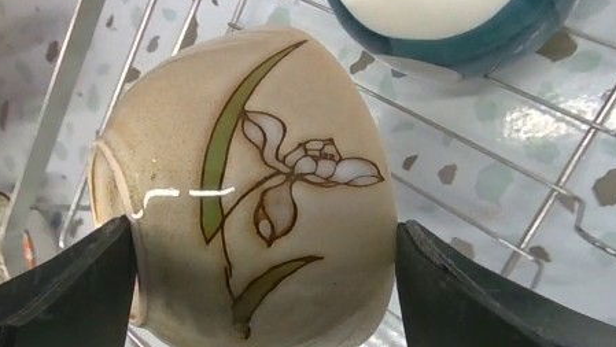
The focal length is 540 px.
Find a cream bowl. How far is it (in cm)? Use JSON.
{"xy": [239, 157], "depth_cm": 13.7}
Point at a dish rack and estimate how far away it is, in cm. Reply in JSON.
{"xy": [583, 126], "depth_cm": 24.4}
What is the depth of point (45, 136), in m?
0.269
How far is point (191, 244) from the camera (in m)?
0.137
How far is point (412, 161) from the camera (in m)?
0.284
